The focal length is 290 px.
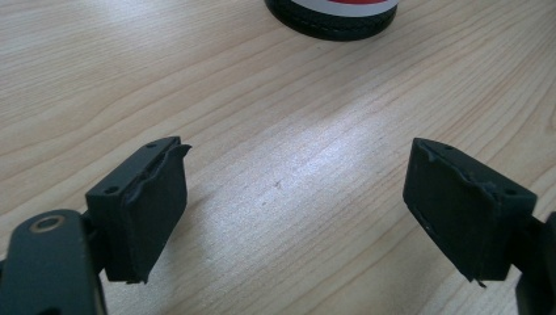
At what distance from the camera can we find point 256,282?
0.330 feet

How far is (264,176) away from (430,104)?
0.095 m

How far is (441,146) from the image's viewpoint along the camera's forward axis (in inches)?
3.48

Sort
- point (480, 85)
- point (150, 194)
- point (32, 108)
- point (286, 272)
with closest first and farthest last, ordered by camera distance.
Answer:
1. point (150, 194)
2. point (286, 272)
3. point (32, 108)
4. point (480, 85)

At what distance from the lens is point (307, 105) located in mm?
139

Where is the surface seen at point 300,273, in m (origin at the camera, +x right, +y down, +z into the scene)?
(0.008, 0.042, 0.103)

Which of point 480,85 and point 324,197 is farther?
point 480,85

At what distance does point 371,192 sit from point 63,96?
14.6 cm

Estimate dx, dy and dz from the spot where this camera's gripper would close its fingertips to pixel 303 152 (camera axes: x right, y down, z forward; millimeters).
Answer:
(1, -4, 15)

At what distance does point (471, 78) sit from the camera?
0.156 metres

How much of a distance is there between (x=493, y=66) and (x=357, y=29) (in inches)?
3.22

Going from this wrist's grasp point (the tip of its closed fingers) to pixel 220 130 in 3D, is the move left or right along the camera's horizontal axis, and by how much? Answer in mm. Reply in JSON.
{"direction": "left", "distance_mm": 36}

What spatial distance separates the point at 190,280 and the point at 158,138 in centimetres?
6.1

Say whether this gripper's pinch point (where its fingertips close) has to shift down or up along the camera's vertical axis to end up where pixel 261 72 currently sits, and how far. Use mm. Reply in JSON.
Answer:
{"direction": "up", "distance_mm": 46}

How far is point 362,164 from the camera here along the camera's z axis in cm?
12.6

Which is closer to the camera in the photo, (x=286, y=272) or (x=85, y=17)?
(x=286, y=272)

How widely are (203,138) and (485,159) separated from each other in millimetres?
130

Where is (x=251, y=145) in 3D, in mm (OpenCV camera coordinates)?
(-12, -6, 127)

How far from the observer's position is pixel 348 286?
0.102 metres

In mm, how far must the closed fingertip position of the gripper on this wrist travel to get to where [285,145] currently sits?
19

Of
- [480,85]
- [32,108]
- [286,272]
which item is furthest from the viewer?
[480,85]

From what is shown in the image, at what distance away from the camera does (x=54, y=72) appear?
13.7cm

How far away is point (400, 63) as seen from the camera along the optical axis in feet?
0.517

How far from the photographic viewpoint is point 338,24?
0.156 metres

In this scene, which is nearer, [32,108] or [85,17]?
[32,108]

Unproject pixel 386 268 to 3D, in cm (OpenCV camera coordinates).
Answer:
(4.0, 4.1, 10.6)

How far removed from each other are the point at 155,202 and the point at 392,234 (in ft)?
0.289
